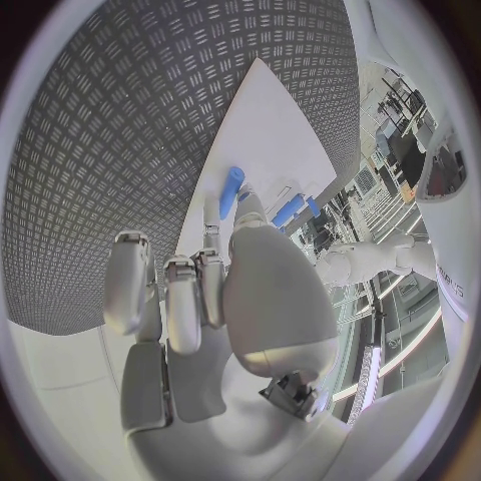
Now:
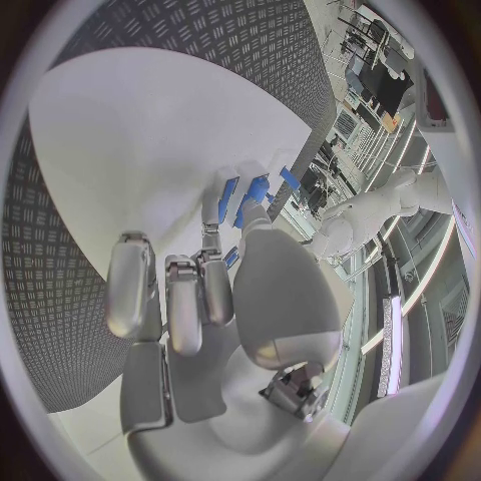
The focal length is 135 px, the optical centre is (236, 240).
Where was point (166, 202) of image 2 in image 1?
[253, 179]
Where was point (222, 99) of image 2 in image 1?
[302, 140]
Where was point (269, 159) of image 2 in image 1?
[304, 185]
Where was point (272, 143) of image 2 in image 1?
[310, 175]
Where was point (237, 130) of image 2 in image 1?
[300, 159]
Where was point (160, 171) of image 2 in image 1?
[263, 160]
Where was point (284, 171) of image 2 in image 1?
[310, 199]
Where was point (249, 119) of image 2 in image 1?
[307, 155]
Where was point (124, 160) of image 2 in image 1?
[257, 142]
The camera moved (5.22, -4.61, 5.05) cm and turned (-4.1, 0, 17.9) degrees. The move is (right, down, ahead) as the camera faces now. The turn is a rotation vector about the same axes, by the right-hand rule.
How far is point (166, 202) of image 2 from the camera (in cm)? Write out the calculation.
Same point in image 1: (253, 179)
Lens distortion: too large to triangulate
Depth ≈ 9.2 cm
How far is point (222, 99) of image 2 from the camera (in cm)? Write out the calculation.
Same point in image 1: (302, 140)
Lens distortion: too large to triangulate
Depth ≈ 7.1 cm
